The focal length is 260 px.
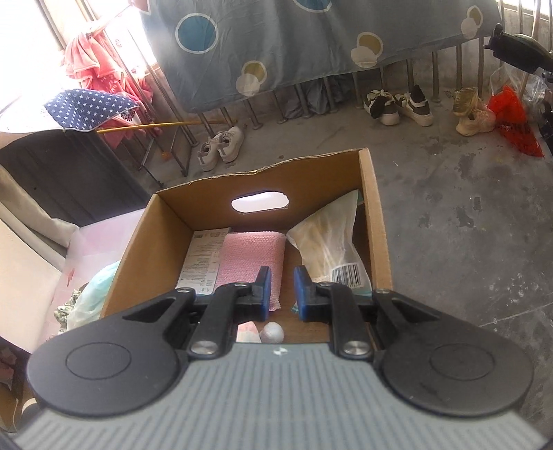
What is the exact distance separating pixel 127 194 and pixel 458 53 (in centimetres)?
162.1

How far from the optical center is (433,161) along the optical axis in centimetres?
86.9

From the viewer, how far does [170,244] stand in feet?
1.11

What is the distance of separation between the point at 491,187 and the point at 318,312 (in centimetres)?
99.6

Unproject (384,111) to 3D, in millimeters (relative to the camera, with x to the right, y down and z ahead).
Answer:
(460, -456, 1028)

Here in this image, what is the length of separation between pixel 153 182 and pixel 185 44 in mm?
807

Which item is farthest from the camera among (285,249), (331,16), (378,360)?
(331,16)

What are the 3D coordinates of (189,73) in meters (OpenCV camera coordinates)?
(-0.455, -0.694, 1.093)

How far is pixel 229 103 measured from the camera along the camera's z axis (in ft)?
4.03

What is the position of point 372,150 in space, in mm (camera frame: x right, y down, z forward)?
(376, -263, 1007)

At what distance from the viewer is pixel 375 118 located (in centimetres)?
111.3

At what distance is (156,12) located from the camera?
2.706ft

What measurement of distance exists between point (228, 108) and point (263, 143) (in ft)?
1.02

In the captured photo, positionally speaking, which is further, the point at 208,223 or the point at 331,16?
the point at 331,16

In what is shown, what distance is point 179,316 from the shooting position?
7.1 cm

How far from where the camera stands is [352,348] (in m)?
0.06

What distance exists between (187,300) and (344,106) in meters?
1.33

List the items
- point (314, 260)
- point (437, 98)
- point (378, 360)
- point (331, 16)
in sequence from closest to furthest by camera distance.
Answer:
1. point (378, 360)
2. point (314, 260)
3. point (331, 16)
4. point (437, 98)

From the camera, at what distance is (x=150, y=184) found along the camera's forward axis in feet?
4.55

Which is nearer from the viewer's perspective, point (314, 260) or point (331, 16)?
point (314, 260)

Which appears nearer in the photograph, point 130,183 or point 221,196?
point 221,196

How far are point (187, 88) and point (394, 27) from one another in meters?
1.03

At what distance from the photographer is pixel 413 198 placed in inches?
32.26
